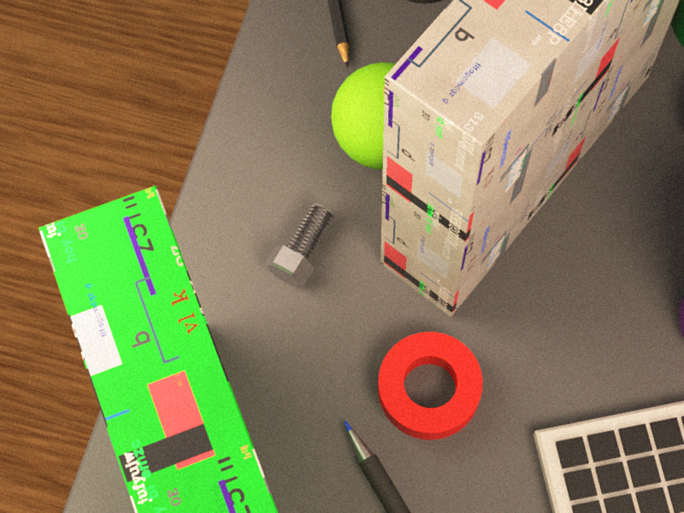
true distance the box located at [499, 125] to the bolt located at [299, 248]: 261 mm
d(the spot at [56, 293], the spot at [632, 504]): 955 mm
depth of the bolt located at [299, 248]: 871 mm
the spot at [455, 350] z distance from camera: 848 mm
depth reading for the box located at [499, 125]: 635 mm
